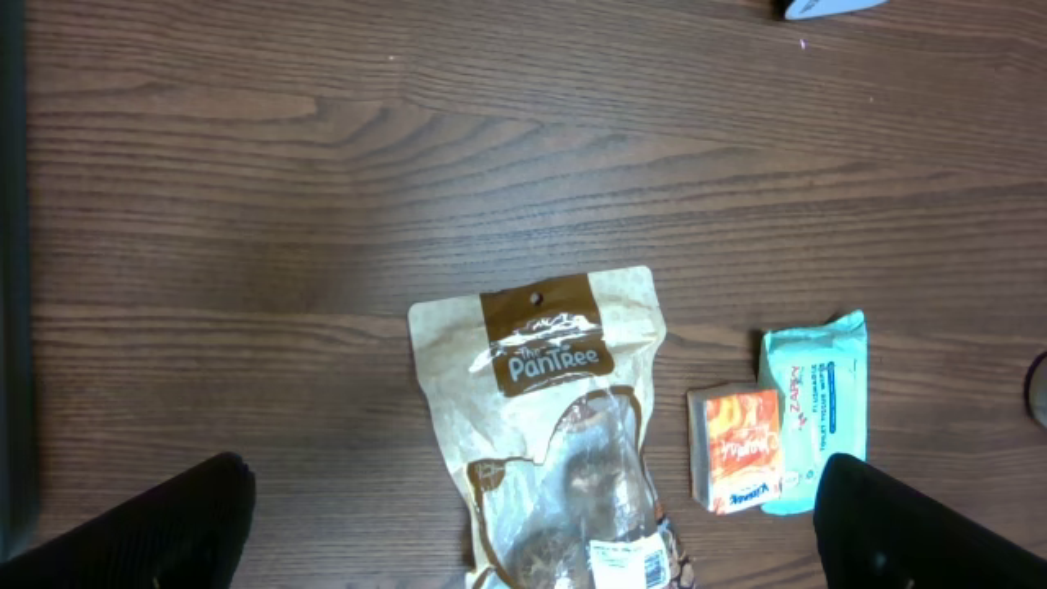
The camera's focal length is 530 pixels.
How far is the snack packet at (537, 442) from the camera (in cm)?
32.8
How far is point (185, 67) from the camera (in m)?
0.286
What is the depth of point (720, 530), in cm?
36.4
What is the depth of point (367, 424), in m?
0.313
